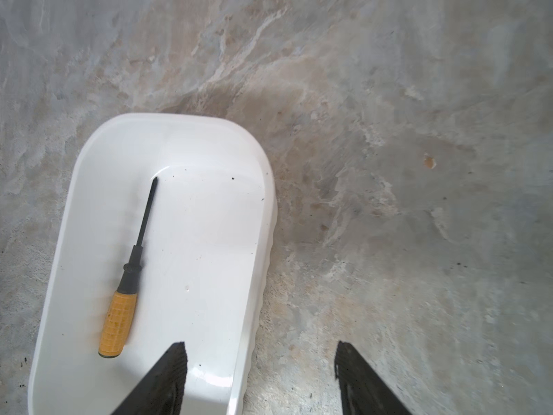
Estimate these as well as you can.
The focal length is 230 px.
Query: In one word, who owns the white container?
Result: Unknown
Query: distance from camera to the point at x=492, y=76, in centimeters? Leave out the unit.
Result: 18.3
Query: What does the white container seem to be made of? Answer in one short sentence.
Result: It seems to be made of plastic.
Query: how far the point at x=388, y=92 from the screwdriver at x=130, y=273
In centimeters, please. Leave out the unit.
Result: 26.7
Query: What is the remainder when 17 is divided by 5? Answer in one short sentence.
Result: The remainder is 2.
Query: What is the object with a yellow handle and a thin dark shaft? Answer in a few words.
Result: A screwdriver
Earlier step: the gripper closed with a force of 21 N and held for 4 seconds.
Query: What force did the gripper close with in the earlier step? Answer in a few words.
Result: 21 N
